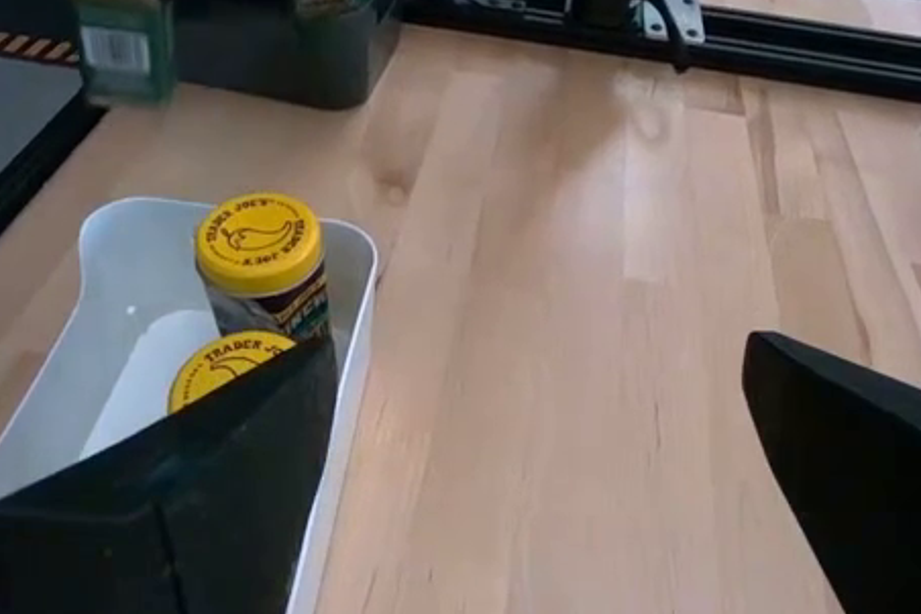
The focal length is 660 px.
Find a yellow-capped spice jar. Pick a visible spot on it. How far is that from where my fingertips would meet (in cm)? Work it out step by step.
Where the fingertips would meet: pixel (531, 370), depth ≈ 10.9 cm
Yellow-capped spice jar: pixel (259, 256), depth ≈ 25.3 cm
Ahead = object depth − fingertip depth = 25.3 − 10.9 = 14.4 cm
Right of the fingertips ≈ -9.0 cm
Down from the fingertips ≈ -1.9 cm
Total distance = √(ahead² + right² + down²) = √(14.4² + (-9.0)² + (-1.9)²) = 17.1 cm
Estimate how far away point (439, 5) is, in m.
0.57
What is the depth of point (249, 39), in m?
0.46
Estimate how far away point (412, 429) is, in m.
0.33
